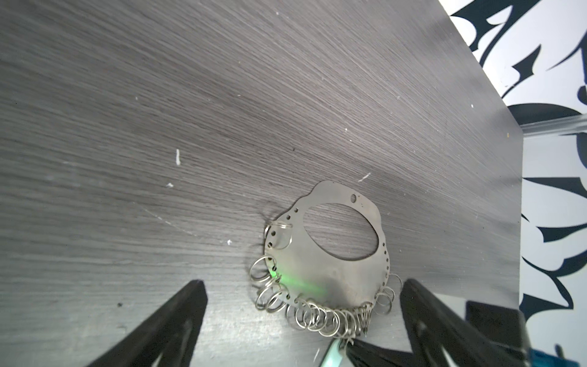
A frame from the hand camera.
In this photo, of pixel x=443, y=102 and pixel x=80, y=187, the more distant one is pixel x=443, y=102.
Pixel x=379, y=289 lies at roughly 0.25 metres from the camera.
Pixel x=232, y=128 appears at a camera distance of 0.16 metres.
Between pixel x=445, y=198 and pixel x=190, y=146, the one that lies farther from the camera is pixel x=445, y=198.
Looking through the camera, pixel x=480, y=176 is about 0.43 metres away.
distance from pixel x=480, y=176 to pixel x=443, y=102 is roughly 0.19 metres
